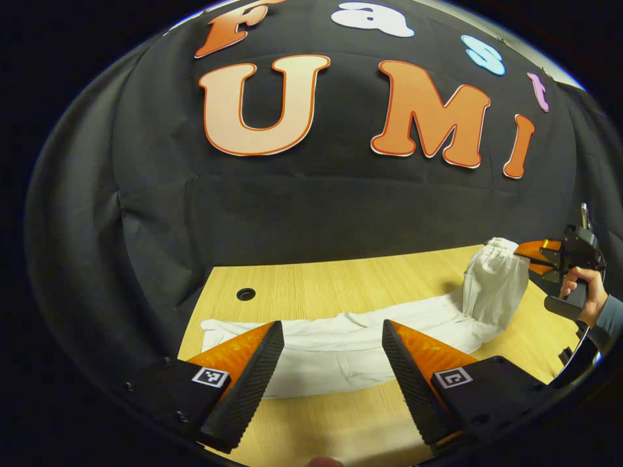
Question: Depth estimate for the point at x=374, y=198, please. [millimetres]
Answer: 550 millimetres

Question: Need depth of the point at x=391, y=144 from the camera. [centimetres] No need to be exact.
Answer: 44 centimetres

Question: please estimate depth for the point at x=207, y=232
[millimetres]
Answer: 612 millimetres

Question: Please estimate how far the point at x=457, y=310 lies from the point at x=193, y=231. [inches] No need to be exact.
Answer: 33 inches

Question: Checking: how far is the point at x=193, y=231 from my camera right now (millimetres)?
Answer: 598 millimetres

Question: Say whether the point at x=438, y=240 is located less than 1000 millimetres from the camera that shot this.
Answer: yes

